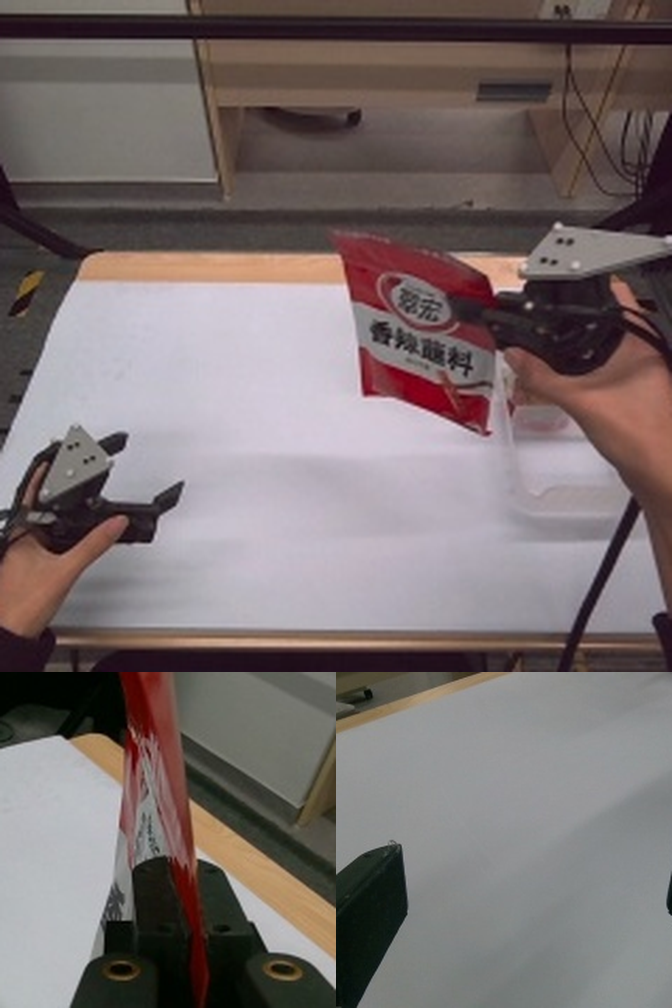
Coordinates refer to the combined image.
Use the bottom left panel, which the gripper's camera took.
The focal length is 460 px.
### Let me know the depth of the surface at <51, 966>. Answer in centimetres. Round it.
41

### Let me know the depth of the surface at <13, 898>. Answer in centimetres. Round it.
47

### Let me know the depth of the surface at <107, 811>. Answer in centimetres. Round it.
60

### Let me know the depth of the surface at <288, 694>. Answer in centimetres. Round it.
153

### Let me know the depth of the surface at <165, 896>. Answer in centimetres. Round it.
9

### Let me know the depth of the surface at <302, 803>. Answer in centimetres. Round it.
165

